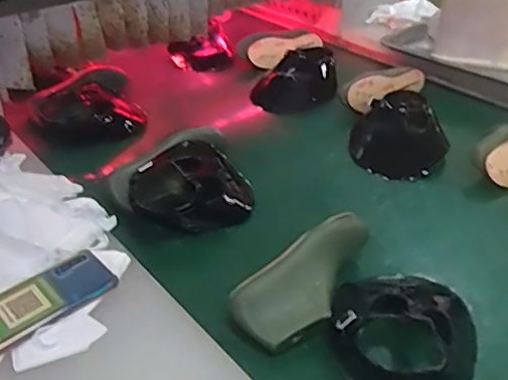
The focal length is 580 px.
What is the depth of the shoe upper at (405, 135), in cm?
103.3
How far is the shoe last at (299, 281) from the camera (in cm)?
71.6
